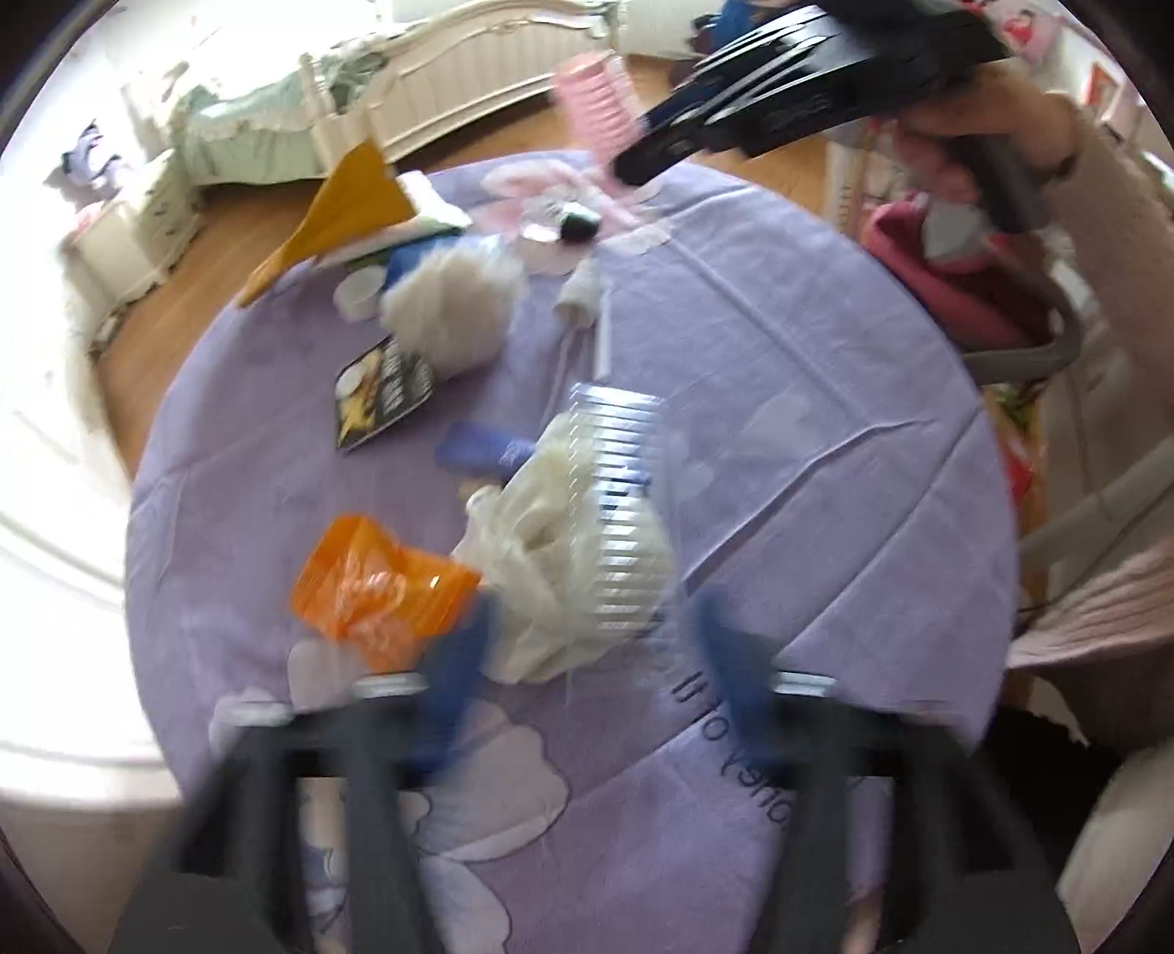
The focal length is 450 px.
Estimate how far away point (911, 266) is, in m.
0.518
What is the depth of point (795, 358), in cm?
22.6
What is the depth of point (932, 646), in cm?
15.7
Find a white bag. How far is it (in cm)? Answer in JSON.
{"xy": [527, 544], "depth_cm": 16.0}
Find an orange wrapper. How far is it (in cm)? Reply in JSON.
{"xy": [368, 591], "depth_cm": 15.4}
